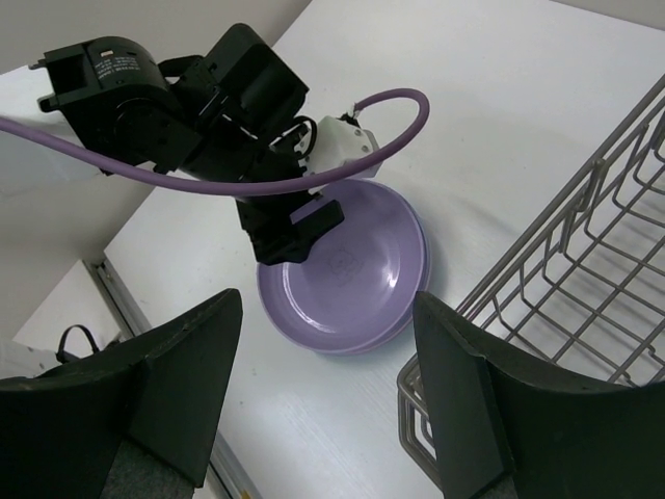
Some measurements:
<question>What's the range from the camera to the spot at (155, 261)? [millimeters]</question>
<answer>651 mm, roughly.</answer>
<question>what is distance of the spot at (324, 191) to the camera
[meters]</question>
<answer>I'd say 0.493 m.</answer>
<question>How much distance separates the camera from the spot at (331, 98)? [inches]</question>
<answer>Roughly 24.2 in.</answer>
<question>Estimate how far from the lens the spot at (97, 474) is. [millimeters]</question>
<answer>About 66 mm.</answer>
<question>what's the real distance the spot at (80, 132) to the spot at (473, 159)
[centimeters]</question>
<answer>It's about 40.4 cm.</answer>
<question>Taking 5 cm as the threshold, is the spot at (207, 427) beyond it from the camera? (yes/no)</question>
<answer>yes</answer>
